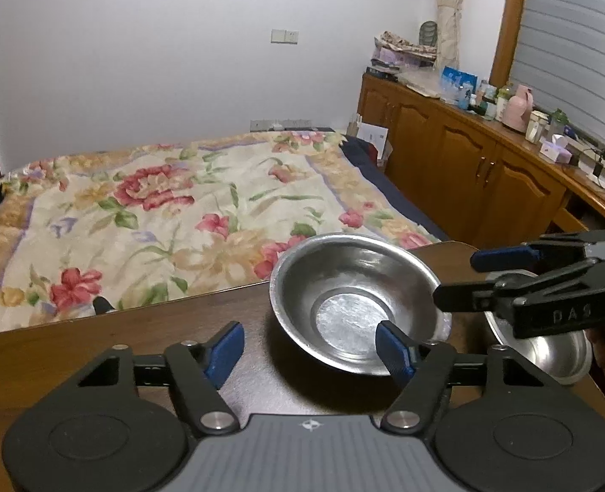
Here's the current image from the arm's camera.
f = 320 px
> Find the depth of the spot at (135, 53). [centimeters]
131.5
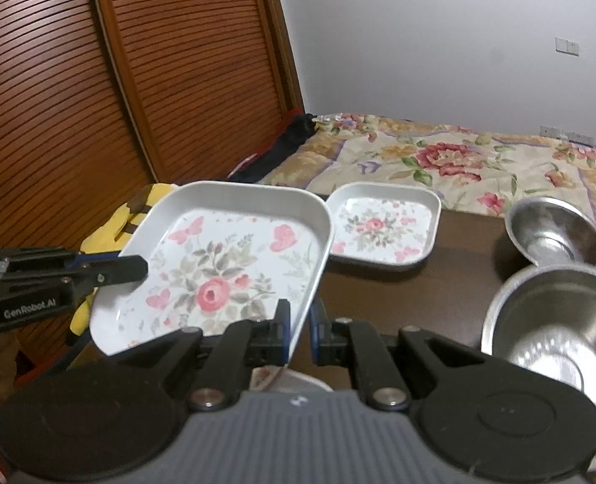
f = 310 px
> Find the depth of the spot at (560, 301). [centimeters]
18.2
